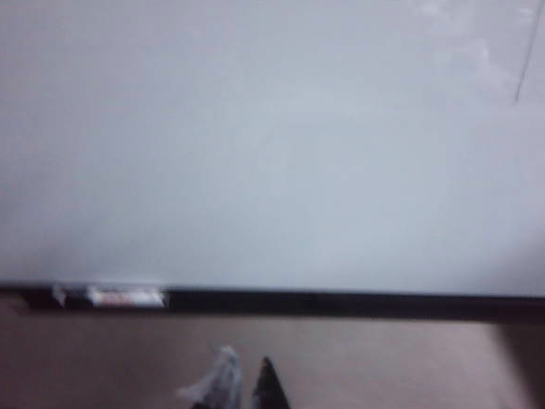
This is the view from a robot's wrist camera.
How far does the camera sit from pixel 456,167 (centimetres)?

38.9 cm.

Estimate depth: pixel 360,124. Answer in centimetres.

37.0 cm.

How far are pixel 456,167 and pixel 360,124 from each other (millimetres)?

103 mm.

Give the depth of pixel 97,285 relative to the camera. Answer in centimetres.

45.6 cm.

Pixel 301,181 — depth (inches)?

15.7 in.

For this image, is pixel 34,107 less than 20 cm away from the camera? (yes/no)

No.

